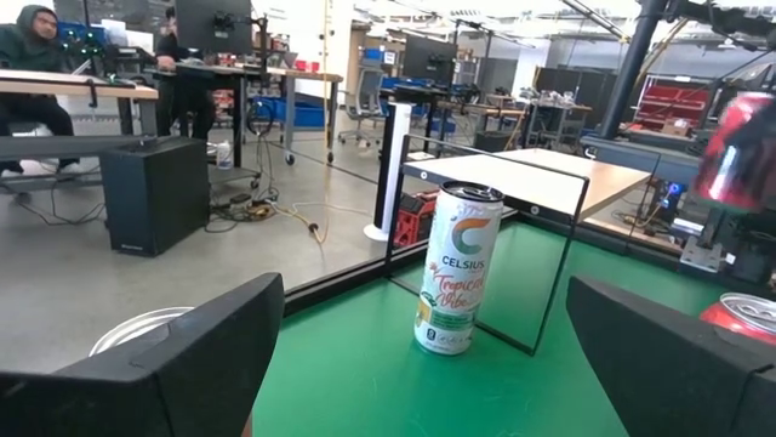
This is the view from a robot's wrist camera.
1. Which way in the image should the white can located at (469, 204) be dragged so it ends up nearer the red Coca-Cola can located at (742, 313), left or right?
right
2. In normalised coordinates running from -1 at the left edge to +1 at the right edge, is the red Coca-Cola can located at (742, 313)'s horizontal coordinate negative or positive?
positive
